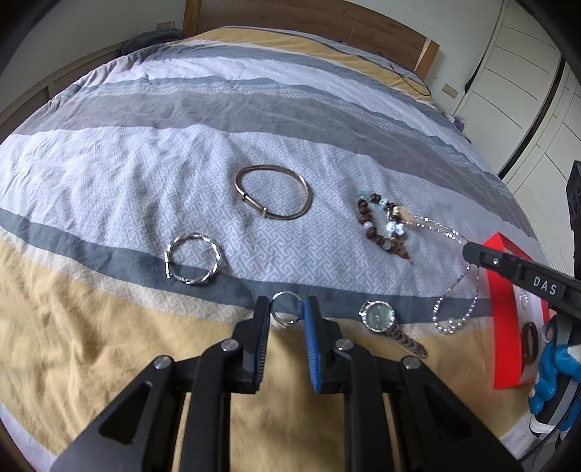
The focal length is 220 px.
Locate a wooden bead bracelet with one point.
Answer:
[381, 225]

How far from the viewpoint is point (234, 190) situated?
0.593 feet

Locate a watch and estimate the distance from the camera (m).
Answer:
(380, 316), 0.145 m

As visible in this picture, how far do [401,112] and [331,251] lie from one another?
58.4 cm

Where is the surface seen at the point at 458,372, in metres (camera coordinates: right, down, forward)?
(0.152, 0.114, 0.129)

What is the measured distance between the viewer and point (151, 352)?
10.2 cm

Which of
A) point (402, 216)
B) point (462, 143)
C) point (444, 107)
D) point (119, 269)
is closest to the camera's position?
point (119, 269)

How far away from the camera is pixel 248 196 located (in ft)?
0.581

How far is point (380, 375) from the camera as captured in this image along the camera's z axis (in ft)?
0.203

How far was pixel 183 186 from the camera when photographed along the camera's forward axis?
17.2 cm

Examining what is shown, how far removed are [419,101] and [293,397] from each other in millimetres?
1348

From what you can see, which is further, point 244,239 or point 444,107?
point 444,107

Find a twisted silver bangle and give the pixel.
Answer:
(192, 263)

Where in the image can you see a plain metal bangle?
(274, 196)

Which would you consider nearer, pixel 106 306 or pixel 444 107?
pixel 106 306

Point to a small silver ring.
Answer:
[285,309]

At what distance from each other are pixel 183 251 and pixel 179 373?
0.312ft

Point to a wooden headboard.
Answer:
(309, 18)

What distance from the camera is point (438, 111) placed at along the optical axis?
86.6 cm

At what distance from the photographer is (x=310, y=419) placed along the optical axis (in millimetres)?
97

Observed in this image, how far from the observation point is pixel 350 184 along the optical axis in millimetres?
222

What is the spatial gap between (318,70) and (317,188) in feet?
2.118

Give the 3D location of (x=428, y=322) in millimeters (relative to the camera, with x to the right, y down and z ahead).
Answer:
(119, 65, 152)
